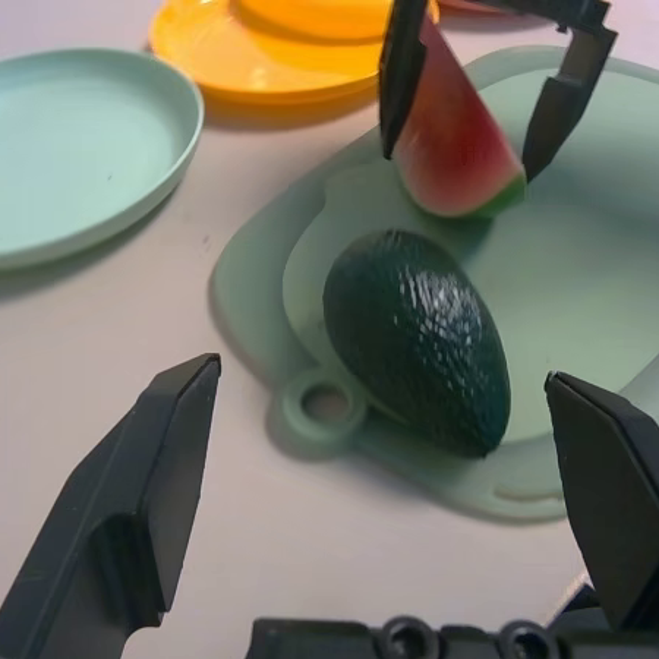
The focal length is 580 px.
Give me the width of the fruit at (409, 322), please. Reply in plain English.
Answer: A grasp on the fruit at (409, 322) requires a jaw opening of about 5.2 centimeters.
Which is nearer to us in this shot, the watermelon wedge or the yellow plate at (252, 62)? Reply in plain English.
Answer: Looking at the watermelon wedge and the yellow plate at (252, 62), what sits nearer the lens is the watermelon wedge.
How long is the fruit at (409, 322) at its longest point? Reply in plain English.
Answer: At full length, the fruit at (409, 322) measures close to 8.6 centimeters.
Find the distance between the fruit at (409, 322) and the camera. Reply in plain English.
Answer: The distance from the camera to the fruit at (409, 322) is 19.1 centimeters.
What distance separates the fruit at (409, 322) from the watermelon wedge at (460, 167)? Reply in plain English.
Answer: distance from the fruit at (409, 322) to the watermelon wedge at (460, 167) is roughly 9.5 centimeters
